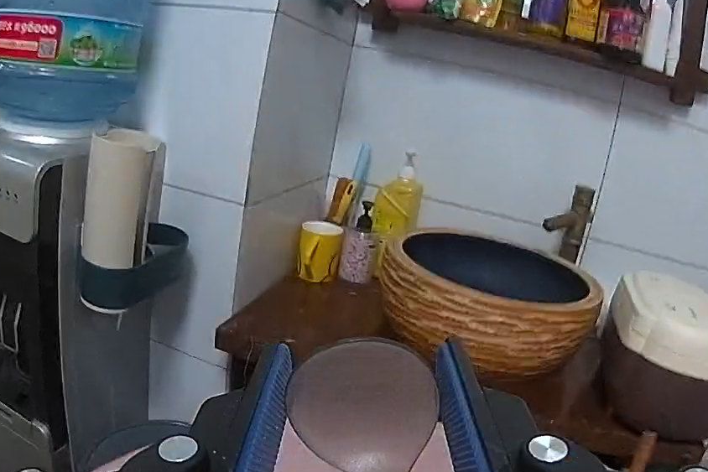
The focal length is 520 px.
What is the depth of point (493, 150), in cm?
105.4
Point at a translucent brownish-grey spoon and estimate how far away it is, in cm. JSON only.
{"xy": [365, 398], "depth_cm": 12.1}
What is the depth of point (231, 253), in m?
0.797
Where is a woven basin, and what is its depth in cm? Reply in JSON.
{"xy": [519, 308], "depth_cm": 67.3}
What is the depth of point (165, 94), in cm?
77.3
